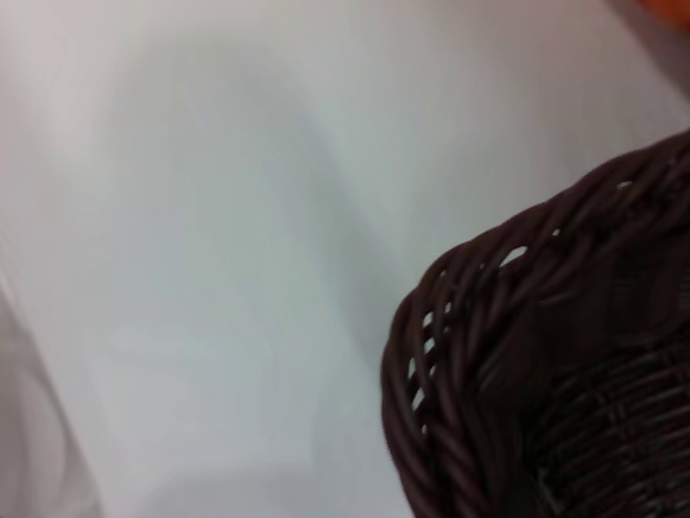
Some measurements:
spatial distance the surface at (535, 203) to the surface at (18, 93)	7 in
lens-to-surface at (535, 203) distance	9 in
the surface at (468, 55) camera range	10 in
